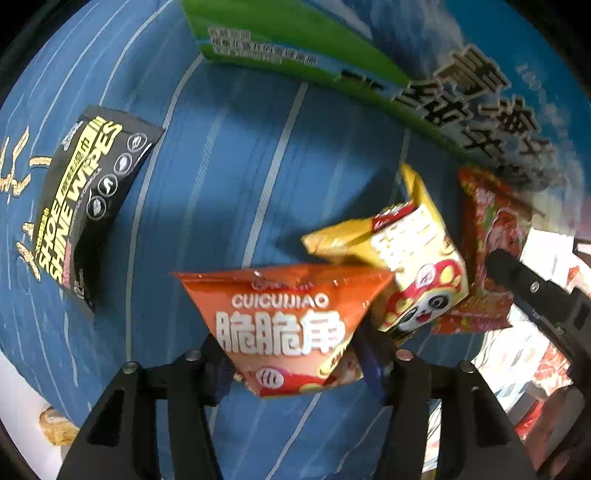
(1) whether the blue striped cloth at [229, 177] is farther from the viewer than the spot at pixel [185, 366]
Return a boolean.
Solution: True
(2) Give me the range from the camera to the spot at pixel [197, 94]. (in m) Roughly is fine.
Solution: 0.08 metres
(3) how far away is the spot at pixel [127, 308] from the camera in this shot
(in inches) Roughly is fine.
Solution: 4 inches
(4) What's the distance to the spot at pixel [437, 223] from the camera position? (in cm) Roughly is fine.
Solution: 8 centimetres
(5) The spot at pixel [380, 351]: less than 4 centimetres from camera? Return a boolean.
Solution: False
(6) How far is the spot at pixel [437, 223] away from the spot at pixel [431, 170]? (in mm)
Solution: 47 millimetres
